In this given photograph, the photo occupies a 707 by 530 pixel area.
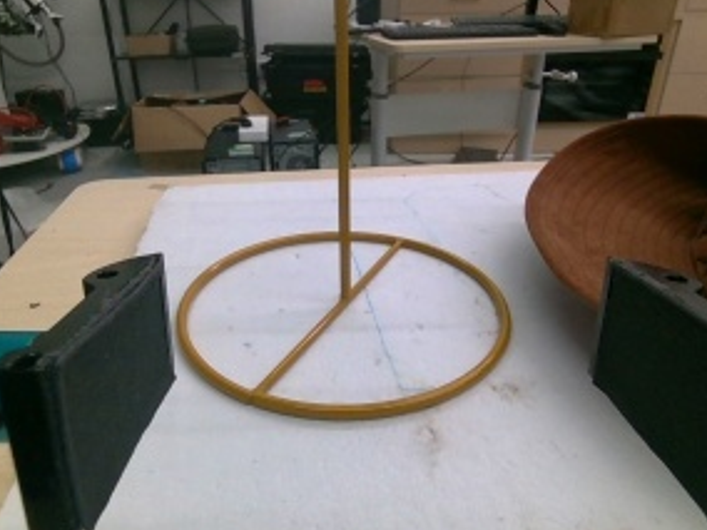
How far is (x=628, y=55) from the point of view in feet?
8.752

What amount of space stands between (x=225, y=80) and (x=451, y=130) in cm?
163.7

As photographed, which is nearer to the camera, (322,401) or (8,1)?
(322,401)

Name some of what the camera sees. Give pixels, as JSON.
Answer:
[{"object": "base ring", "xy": [344, 327]}]

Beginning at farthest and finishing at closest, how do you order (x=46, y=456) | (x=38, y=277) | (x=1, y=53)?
(x=1, y=53), (x=38, y=277), (x=46, y=456)

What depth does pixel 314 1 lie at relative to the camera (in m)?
2.994

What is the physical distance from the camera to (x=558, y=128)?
2.776m

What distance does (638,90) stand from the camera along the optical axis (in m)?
2.748

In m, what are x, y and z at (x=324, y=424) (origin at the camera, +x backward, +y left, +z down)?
(-0.217, 0.012, 0.064)

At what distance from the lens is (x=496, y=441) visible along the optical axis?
0.210 metres

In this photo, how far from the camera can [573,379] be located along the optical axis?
0.797ft

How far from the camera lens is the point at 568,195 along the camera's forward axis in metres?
0.336

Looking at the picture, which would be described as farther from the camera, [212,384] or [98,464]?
[212,384]

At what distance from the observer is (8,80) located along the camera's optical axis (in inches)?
111.13

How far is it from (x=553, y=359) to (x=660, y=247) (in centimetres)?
12.7

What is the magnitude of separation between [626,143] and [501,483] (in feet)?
0.860

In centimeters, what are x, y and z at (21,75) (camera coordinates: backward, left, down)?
(-283.9, 181.4, -103.3)

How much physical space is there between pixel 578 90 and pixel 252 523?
296.8 cm
